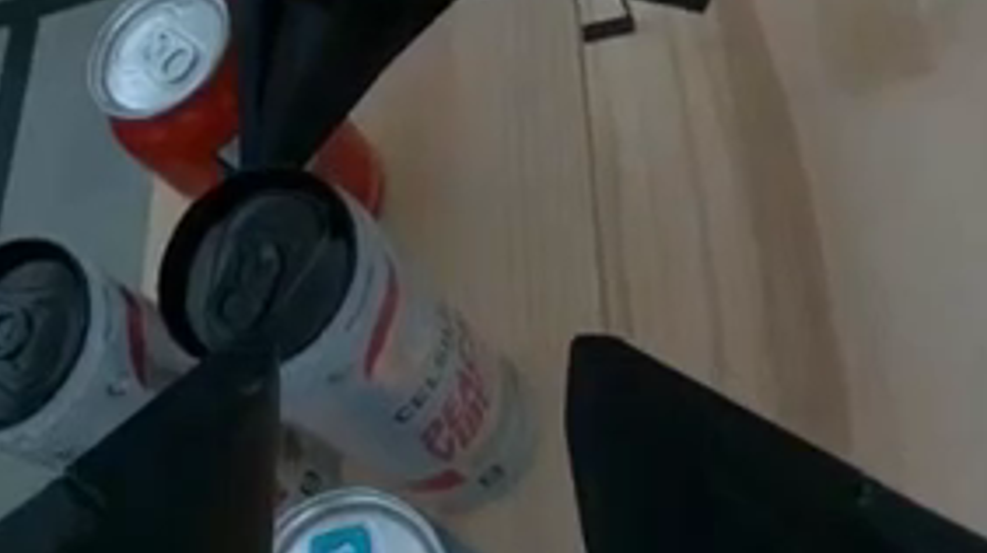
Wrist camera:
**In the wrist camera's frame, what's the left/right, up/down and forward/back translation from the red can near x=162, y=61 to the white can near x=278, y=267? In inches, please. Use signs: + is left and up and forward. Format: JSON**
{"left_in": -1.7, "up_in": -2.4, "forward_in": -3.8}

**Would the white can near x=278, y=267 turn out narrow enough for fingers spreading to 3.8 in? Format: JSON**
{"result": true}

